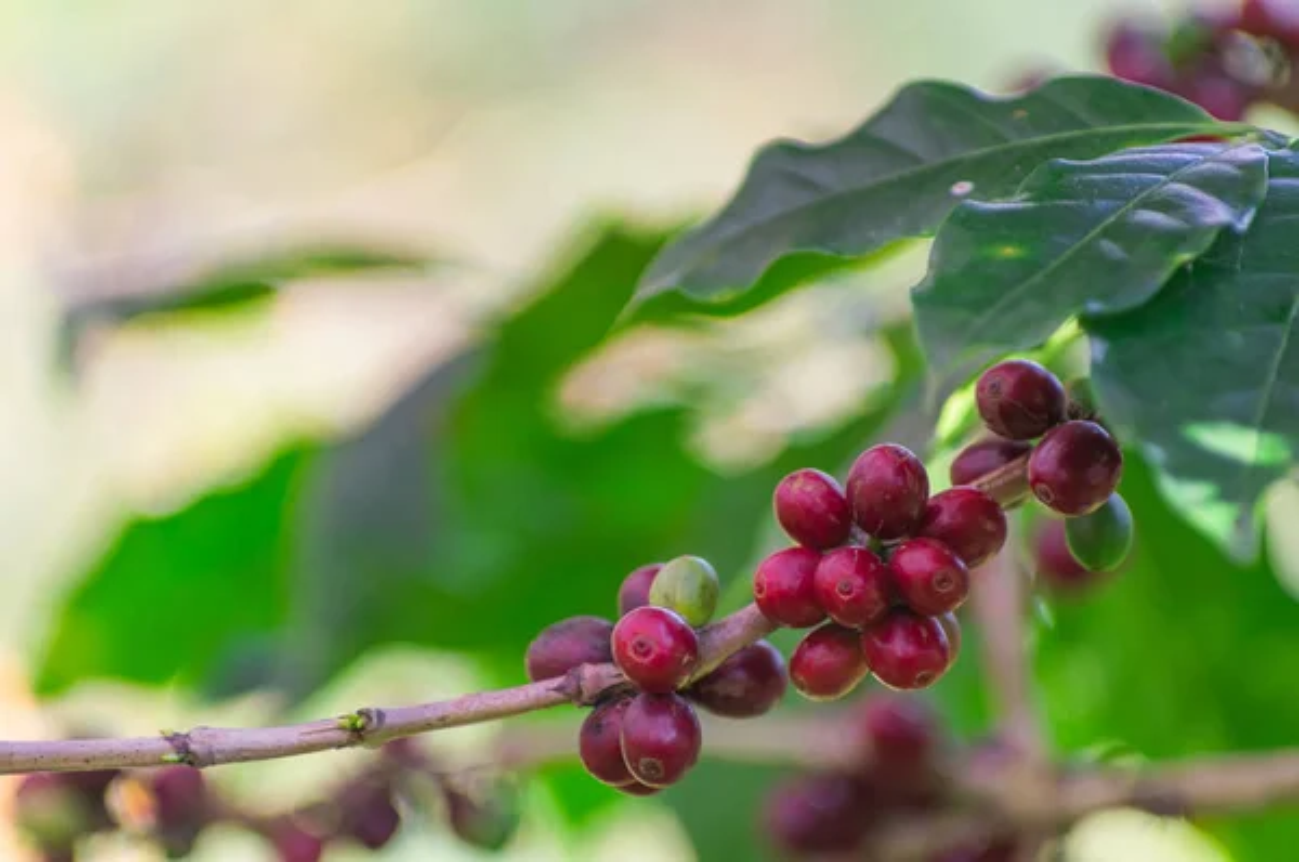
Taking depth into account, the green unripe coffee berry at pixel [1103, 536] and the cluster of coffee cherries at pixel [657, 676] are 3 in apart.
